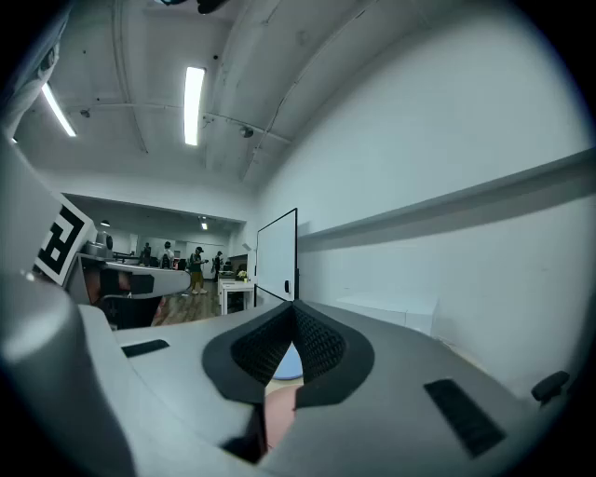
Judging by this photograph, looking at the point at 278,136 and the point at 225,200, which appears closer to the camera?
the point at 278,136

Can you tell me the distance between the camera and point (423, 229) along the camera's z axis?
65.9 centimetres

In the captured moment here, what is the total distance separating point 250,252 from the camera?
118.52 inches

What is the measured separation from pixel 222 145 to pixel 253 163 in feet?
2.257

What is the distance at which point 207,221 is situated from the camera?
4.975 m

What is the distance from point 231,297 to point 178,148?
3430mm

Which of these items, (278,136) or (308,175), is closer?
(308,175)

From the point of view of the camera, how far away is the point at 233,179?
9.706ft

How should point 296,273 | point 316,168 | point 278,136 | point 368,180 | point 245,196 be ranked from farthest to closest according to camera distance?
point 245,196
point 278,136
point 316,168
point 296,273
point 368,180

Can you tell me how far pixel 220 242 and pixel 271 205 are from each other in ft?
13.222

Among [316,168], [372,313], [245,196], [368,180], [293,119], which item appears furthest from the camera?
[245,196]

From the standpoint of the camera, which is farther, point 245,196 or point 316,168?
point 245,196

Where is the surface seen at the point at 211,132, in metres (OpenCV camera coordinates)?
(-1.357, -1.647, 1.764)

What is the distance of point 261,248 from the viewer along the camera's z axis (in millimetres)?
2074

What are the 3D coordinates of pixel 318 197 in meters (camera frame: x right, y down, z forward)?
(0.215, -0.361, 1.298)

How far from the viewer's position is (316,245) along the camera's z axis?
1.489 m

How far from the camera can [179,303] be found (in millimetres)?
2710

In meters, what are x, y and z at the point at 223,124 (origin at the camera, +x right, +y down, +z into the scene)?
(-1.101, -1.666, 1.648)

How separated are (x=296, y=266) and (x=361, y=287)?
0.564 meters

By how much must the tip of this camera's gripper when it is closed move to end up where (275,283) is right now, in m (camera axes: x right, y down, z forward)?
(-0.229, 0.491, 1.408)

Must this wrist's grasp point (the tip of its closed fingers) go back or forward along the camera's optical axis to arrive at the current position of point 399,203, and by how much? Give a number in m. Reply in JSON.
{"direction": "forward", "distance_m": 0.568}

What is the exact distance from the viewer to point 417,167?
58.1cm

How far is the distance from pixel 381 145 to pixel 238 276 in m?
3.160

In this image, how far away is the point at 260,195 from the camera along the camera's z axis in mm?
3010

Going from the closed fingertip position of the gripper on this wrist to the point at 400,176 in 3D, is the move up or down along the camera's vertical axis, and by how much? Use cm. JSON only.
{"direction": "up", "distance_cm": 39.1}

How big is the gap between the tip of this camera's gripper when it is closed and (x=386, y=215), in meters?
0.915

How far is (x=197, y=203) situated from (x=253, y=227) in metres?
1.271
